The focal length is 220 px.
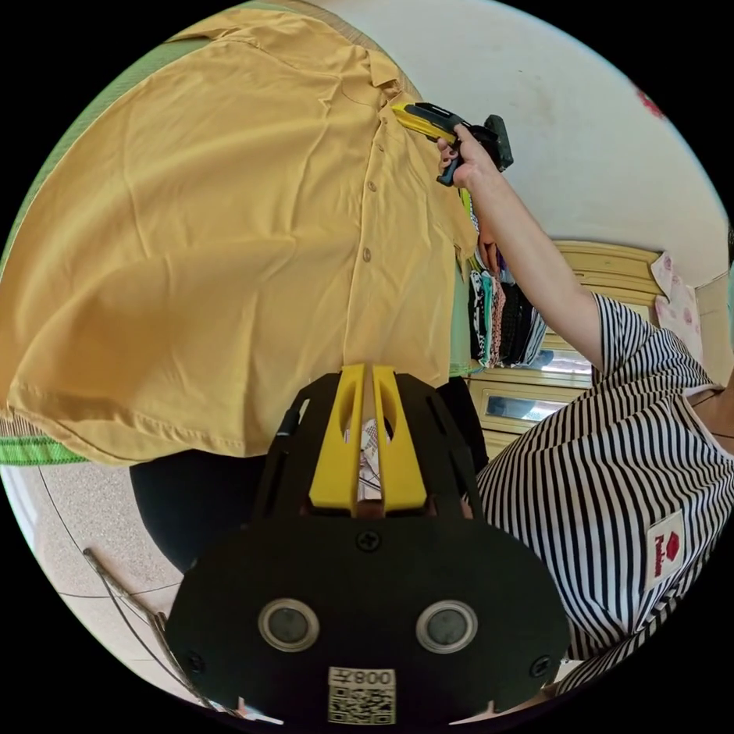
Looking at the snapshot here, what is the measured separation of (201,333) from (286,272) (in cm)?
8.8

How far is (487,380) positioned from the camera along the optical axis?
5.229ft

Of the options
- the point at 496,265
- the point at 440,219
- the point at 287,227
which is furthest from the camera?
the point at 496,265

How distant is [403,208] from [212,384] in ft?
1.237

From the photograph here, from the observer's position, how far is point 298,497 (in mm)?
60

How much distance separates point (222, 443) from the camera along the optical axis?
0.462ft

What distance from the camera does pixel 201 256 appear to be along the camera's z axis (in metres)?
0.118

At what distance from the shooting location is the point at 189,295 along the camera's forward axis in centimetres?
11.9

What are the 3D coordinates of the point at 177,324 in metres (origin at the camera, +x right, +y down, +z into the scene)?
(-0.130, -0.031, 0.116)

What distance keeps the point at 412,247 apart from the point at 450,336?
0.231m

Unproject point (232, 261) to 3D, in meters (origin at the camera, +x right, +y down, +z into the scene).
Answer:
(-0.101, -0.080, 0.136)

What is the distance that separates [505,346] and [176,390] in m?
1.276

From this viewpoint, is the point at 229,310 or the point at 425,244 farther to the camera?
the point at 425,244

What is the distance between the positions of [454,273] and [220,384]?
0.545 metres

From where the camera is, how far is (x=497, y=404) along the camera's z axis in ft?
5.104

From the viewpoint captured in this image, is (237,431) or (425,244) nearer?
(237,431)

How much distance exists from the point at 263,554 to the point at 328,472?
34 mm

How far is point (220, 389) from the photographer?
14.3 cm

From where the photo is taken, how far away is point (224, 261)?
132mm

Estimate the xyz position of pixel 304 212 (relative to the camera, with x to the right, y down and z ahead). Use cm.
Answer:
(-5.9, -14.6, 17.4)

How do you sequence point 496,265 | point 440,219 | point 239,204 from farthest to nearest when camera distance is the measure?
point 496,265 → point 440,219 → point 239,204

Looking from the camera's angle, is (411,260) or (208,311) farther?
(411,260)

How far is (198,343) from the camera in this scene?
0.423 ft
